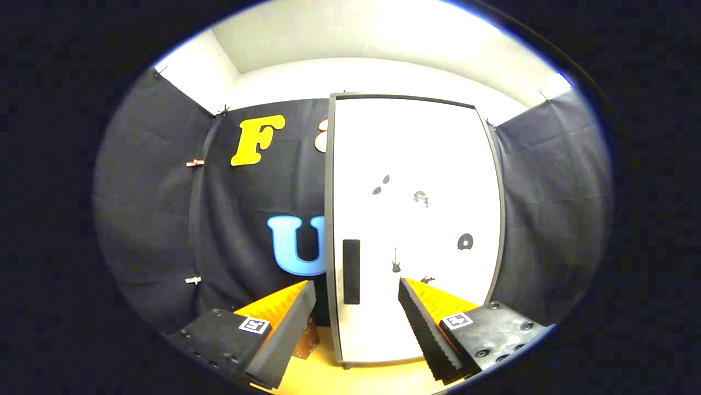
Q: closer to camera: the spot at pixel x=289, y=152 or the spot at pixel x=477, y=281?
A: the spot at pixel x=477, y=281
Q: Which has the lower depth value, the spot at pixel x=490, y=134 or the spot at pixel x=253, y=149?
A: the spot at pixel x=490, y=134
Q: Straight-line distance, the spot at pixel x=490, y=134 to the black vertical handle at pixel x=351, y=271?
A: approx. 17.9 inches
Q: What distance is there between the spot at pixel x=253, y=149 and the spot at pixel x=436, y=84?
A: approx. 60.3 inches
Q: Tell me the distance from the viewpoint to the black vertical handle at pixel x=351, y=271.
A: approx. 11.3 inches
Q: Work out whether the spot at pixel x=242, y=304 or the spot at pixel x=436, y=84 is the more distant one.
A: the spot at pixel x=436, y=84
